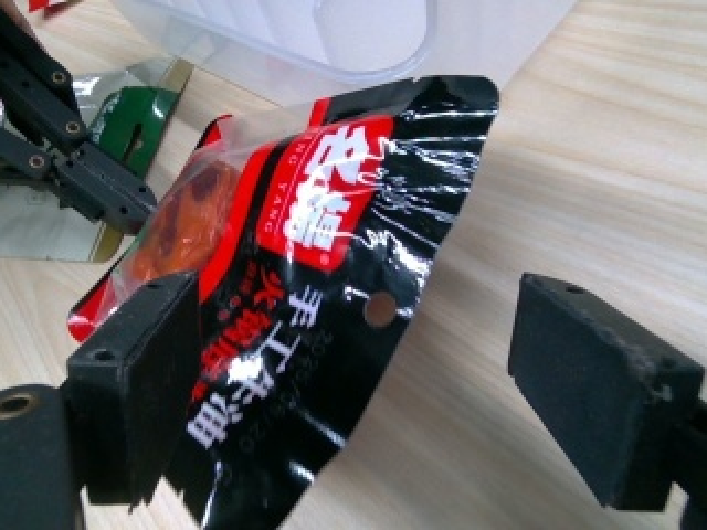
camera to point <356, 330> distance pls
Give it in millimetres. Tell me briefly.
Point <356, 330> sits 104 mm from the camera.

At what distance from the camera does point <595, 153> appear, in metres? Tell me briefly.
Point <595, 153> appears at a camera distance of 0.159 m.

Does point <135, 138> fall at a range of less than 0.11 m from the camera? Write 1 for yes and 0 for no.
0

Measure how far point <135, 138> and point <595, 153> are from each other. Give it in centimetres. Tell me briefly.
distance from point <135, 138> to point <595, 153> is roughly 19.9 cm

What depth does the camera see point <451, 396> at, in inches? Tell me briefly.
Point <451, 396> appears at a camera distance of 5.5 in.

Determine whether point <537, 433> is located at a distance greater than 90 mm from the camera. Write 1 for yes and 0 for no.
1

